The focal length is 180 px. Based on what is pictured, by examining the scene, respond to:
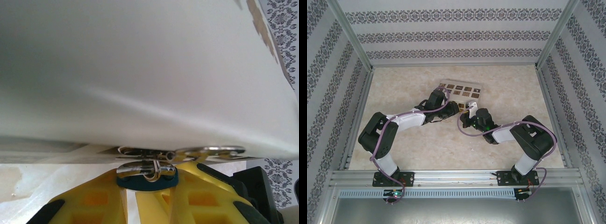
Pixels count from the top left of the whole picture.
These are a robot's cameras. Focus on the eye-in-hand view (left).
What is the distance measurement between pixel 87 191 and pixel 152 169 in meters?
0.03

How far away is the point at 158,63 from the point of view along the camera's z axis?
4.4 centimetres

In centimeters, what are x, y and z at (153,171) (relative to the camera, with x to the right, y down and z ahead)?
(0.3, 2.3, 7.3)

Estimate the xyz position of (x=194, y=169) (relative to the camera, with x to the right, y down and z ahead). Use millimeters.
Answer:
(31, 36, 119)

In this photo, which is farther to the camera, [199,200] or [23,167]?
[23,167]

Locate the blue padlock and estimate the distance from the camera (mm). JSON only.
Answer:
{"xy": [140, 183], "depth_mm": 74}

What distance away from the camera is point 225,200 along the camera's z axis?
0.06m

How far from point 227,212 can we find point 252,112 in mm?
37

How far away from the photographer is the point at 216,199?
0.212 ft

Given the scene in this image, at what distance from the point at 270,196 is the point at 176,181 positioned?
0.319 feet

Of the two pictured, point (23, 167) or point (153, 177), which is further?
point (23, 167)

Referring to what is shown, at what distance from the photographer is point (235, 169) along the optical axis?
1.553 feet

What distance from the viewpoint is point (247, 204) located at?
61 mm

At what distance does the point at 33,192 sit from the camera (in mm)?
133

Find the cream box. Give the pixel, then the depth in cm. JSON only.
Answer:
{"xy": [140, 69], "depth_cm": 4.2}

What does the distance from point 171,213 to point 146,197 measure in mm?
37

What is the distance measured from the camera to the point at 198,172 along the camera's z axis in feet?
0.39

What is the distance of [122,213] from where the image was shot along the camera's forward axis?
60 millimetres

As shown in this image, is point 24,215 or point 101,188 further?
point 24,215
